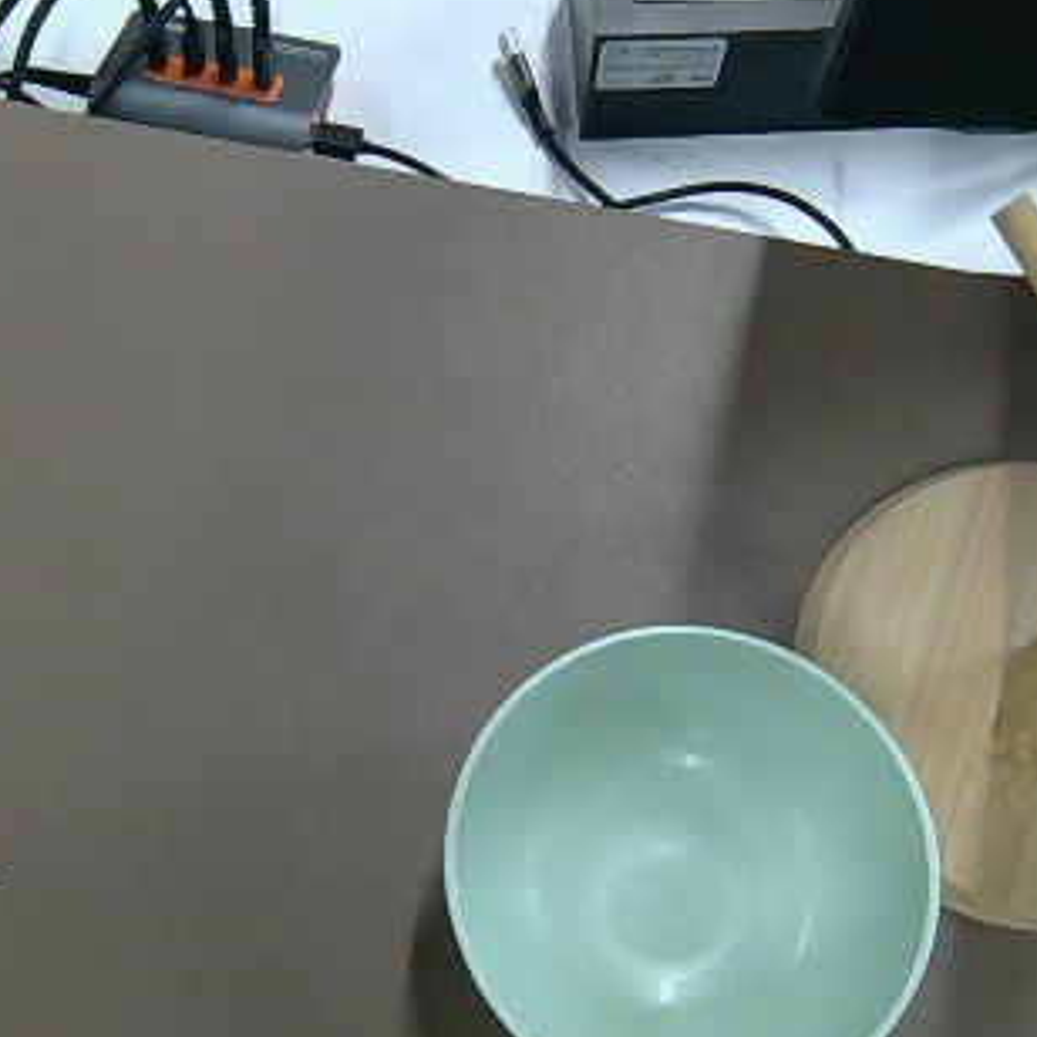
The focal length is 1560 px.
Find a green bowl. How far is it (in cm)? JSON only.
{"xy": [688, 833], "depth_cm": 47.0}
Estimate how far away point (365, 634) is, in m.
0.500
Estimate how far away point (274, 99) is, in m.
0.642
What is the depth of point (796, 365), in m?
0.529
